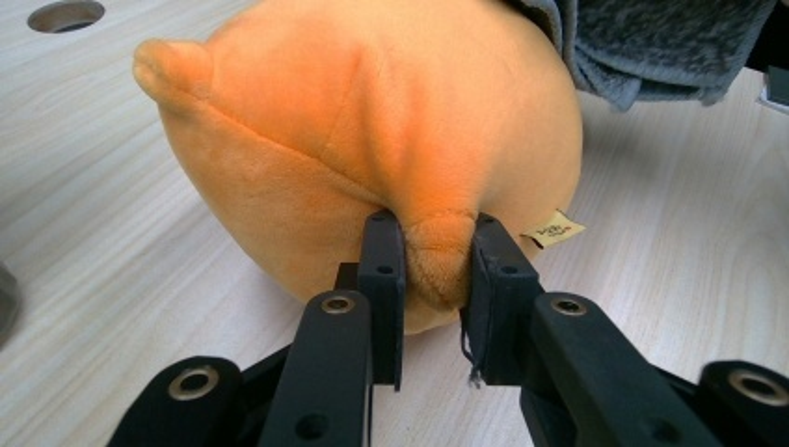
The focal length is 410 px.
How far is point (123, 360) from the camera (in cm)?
15.0
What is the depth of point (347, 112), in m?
0.089
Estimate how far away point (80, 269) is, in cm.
17.2
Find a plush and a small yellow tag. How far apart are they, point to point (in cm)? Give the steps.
Plush: at (348, 107), depth ≈ 8.9 cm
Small yellow tag: at (561, 228), depth ≈ 10.4 cm
Gap across the image ≈ 5.9 cm
Depth gap = 10.4 - 8.9 = 1.5 cm
Distance = sqrt(gap across the image^2 + depth gap^2) = sqrt(5.9^2 + 1.5^2) = 6.1 cm
